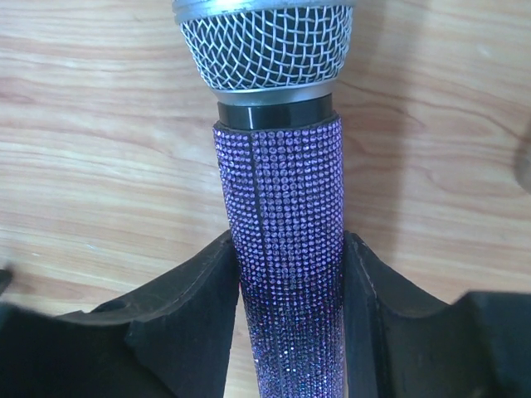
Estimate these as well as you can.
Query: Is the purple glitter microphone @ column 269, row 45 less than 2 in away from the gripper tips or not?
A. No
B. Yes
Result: A
